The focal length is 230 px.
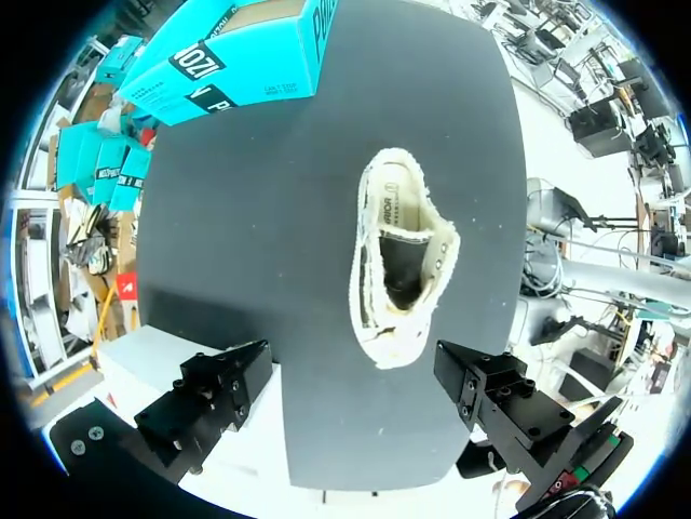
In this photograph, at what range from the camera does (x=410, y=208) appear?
0.883 ft

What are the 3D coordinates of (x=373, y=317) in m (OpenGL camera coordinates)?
(0.022, -0.055, -0.238)

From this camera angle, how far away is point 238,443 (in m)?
0.32

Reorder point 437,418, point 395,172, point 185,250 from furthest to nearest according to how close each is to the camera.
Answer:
point 437,418, point 185,250, point 395,172

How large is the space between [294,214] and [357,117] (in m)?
0.17

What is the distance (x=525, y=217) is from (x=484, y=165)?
113mm

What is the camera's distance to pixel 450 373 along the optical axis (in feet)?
0.27

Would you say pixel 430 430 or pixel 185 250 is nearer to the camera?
pixel 185 250

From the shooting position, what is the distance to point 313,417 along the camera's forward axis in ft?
1.04

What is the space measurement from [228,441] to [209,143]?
0.56 metres

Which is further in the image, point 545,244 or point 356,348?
point 545,244

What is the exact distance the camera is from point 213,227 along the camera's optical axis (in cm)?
28.5

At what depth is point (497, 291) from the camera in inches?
11.97

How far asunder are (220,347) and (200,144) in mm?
329

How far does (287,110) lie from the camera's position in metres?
0.27

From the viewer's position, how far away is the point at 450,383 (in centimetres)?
7.9

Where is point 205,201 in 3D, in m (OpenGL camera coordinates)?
(-0.218, 0.096, -0.280)

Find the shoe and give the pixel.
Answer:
(400, 260)
